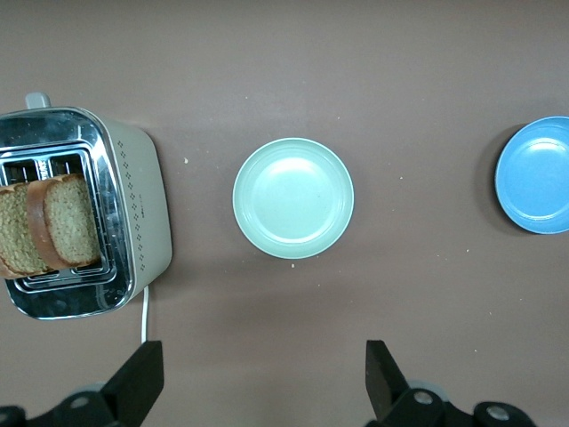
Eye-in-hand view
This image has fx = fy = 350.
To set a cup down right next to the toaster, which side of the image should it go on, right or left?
left
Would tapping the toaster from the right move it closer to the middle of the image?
no
